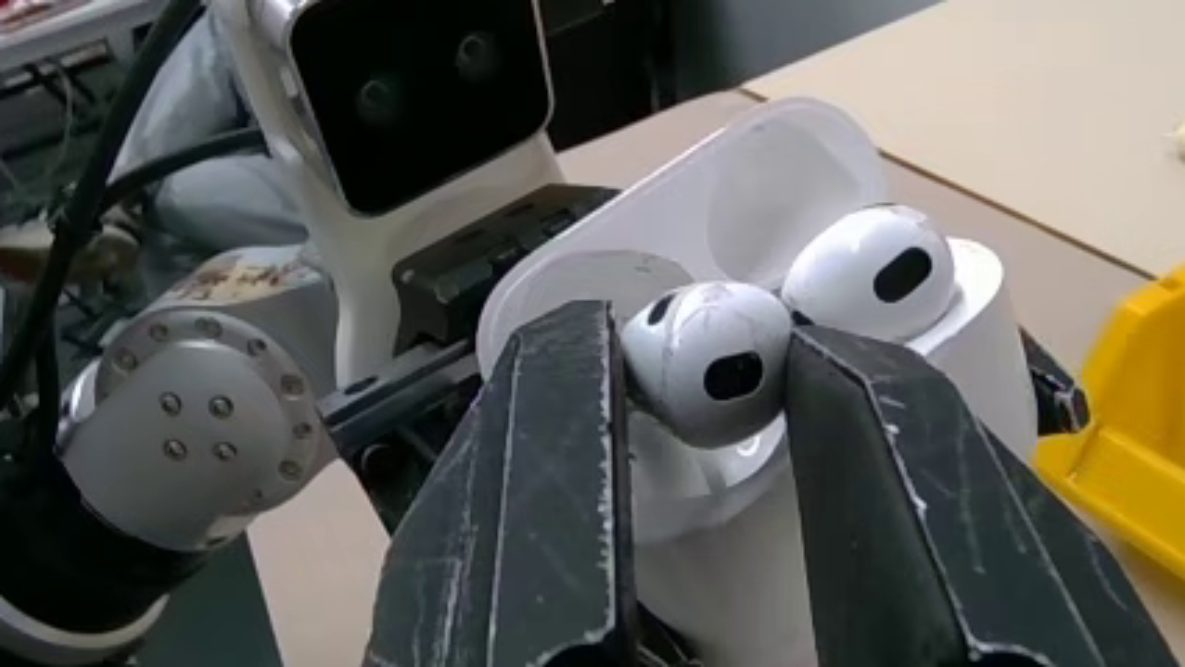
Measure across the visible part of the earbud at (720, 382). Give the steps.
Actual size ≈ 1.4 cm
Edge pixels: (688, 286), (739, 439)
Size in pixels = √((739 - 688)² + (439 - 286)²) = 161 px
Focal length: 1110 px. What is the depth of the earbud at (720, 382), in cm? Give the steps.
Depth = focal length × actual size / size in pixels = 1110 × 1.4 / 161 = 9.7 cm
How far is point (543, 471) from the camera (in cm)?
6.8
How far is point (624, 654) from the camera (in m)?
0.059
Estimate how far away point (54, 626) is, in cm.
28.3
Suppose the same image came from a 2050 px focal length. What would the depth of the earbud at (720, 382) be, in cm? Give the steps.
Depth = focal length × actual size / size in pixels = 2050 × 1.4 / 161 = 17.8 cm
